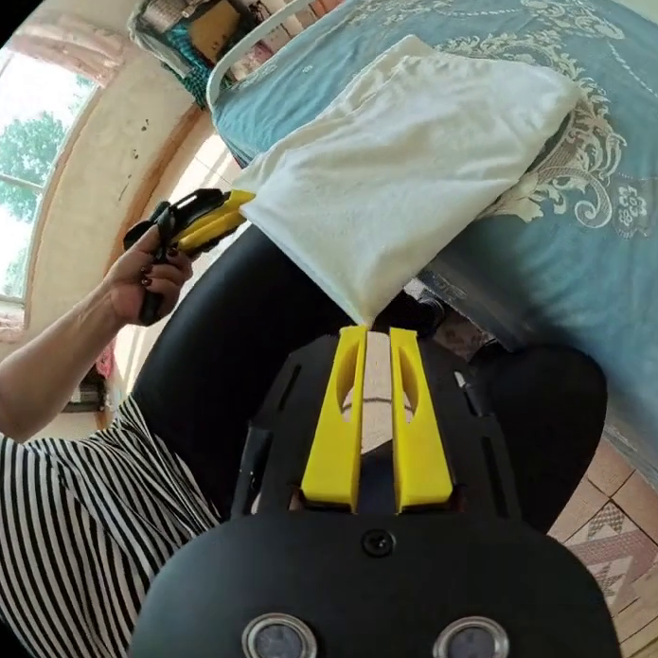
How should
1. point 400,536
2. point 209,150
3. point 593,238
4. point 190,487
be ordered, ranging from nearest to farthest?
1. point 400,536
2. point 593,238
3. point 190,487
4. point 209,150

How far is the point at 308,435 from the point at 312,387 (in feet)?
0.061

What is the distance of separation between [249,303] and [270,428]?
0.632 ft

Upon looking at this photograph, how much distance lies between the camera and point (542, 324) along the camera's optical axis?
7.87 inches

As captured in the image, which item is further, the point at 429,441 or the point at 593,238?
the point at 593,238

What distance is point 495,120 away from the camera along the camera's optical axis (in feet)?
0.614

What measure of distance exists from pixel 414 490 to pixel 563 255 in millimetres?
242

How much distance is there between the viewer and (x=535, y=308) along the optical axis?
0.198m

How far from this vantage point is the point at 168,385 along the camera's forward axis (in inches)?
9.35

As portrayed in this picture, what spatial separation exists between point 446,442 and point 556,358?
0.197m

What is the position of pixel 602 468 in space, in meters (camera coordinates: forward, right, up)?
(0.444, 0.800, -0.422)

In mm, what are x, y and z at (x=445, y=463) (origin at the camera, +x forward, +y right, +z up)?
(60, 30, -36)

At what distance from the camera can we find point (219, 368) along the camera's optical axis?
0.243 meters

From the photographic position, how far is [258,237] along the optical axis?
0.896ft

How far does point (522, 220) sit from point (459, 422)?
0.224 meters

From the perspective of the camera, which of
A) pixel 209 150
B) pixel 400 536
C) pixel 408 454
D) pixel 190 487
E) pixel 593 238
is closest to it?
pixel 400 536

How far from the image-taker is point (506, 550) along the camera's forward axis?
3.4cm

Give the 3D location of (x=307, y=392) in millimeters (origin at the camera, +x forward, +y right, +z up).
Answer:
(87, -8, -21)

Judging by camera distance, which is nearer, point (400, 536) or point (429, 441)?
point (400, 536)

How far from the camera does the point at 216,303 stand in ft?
0.826

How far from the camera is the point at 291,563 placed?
0.133ft

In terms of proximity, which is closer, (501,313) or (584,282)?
(584,282)

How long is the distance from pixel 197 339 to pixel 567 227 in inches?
14.29
